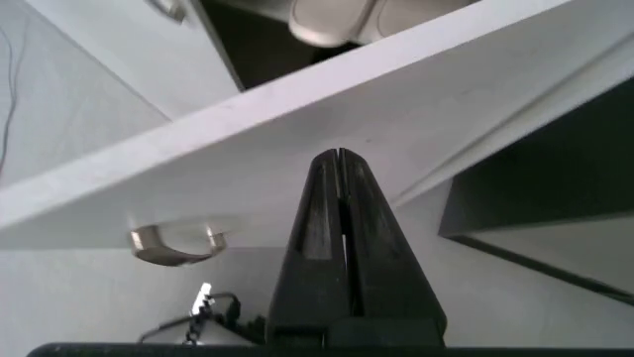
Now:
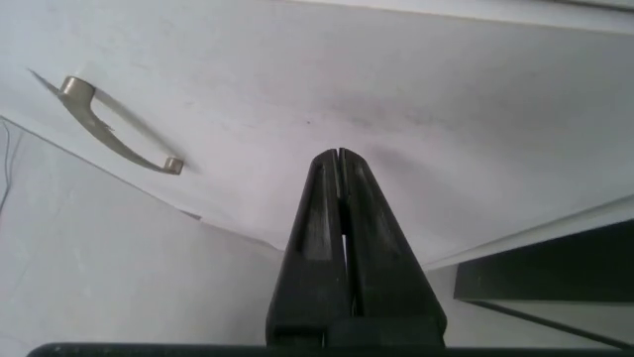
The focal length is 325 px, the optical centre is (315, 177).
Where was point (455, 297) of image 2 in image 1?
[439, 233]
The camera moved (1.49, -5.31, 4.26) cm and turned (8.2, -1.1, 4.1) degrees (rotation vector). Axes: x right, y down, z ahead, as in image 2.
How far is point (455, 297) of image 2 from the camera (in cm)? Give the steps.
Same point in image 1: (439, 233)
Lens distortion: small
Without the rotation = (439, 233) rotated by (-8.2, 1.1, -4.1) degrees = (456, 273)
Shift in y = 273 - 297 = -24 px
Pixels from centre = 273 - 177 = 96 px
Depth = (focal length * move down - pixels from centre * move ahead) / shift = (325 * (-5.31) - 96 * 4.26) / (-24) = (-1725.75 - 408.96) / (-24) = -2134.71 / (-24) = 88.9 cm
